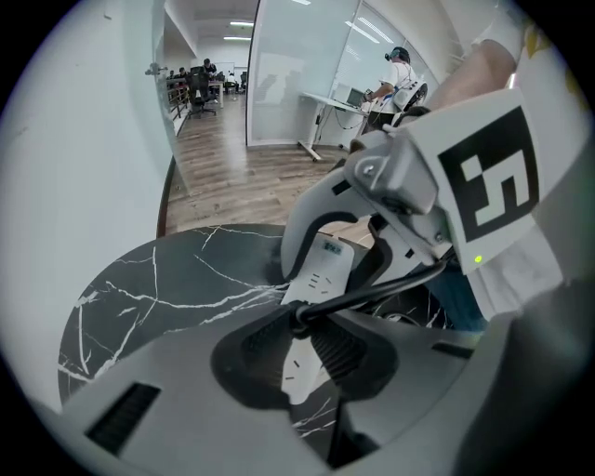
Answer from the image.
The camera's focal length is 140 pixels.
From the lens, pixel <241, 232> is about 7.1 inches away.
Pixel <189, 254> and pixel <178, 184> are 61.4 inches apart.
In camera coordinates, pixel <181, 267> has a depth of 5.4 inches.
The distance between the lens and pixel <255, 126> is 59.5 inches.
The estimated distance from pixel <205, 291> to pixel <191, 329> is 1.7 inches.
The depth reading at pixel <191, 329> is 4.2 inches.
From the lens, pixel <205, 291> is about 5.2 inches away.
